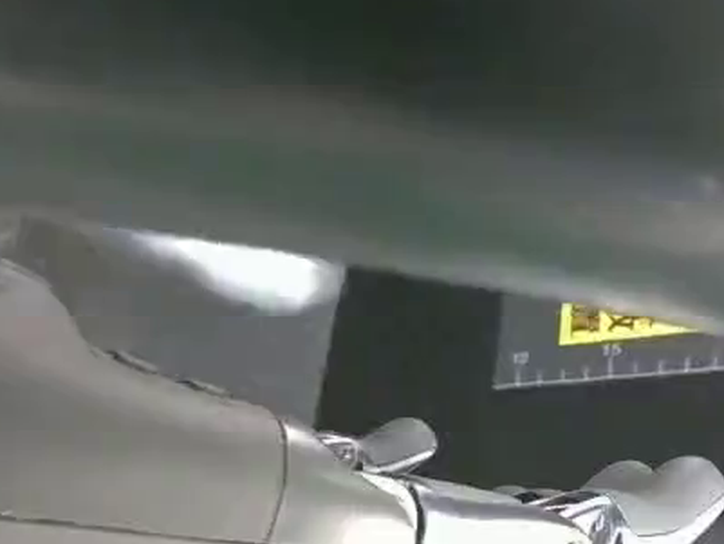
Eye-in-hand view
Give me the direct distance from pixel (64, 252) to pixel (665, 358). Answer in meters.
Close to 0.199 meters.

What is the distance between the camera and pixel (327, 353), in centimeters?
Close to 35.7 centimeters.

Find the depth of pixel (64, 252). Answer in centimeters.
Depth: 27.2 centimeters.

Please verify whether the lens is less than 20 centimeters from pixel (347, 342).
no

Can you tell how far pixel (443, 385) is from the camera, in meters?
The depth is 0.308 meters.

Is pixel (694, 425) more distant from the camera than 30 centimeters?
no

